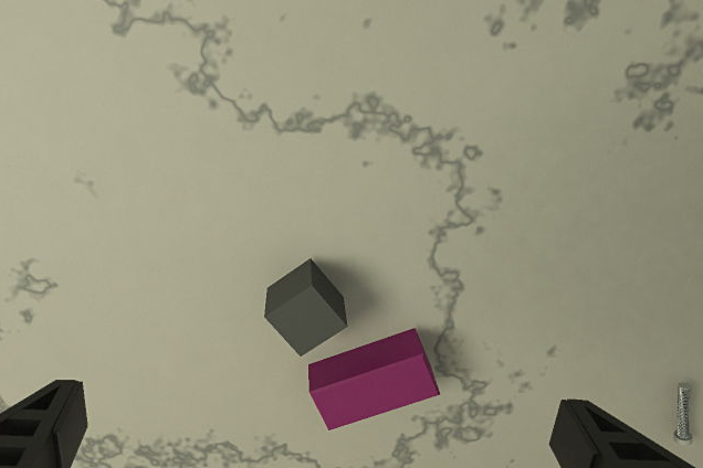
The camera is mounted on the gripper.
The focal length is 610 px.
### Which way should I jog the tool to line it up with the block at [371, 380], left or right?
Looks like right.

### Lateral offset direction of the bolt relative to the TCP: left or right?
Right, judging by the image.

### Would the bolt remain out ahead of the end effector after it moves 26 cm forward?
No.

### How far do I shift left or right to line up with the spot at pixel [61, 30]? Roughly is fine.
10 cm left or so.

